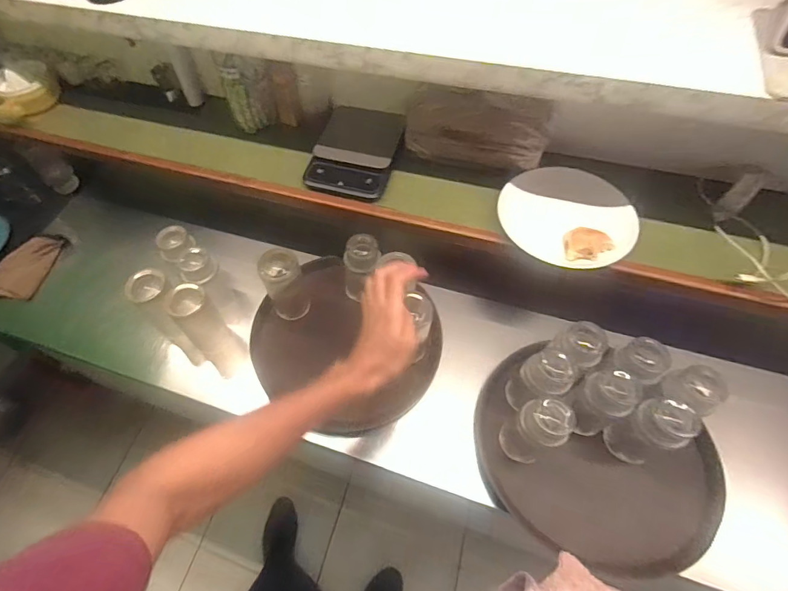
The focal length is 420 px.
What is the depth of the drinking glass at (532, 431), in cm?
61.0
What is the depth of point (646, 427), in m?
0.57
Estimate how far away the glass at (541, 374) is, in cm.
65.2
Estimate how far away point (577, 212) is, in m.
0.65
